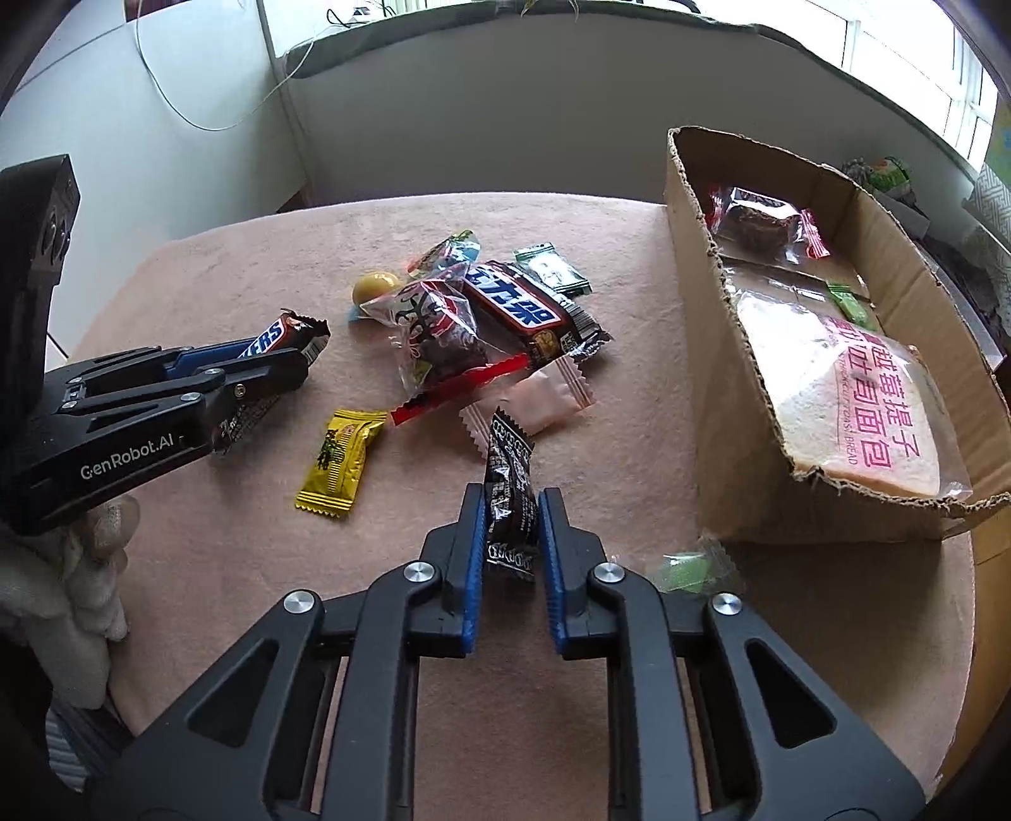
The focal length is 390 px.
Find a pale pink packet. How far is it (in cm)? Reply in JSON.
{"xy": [556, 391], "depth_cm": 14.8}
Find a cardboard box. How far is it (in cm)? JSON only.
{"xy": [752, 497], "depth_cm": 8.3}
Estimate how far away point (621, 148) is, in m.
0.559
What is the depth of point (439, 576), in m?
0.077
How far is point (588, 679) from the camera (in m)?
0.094
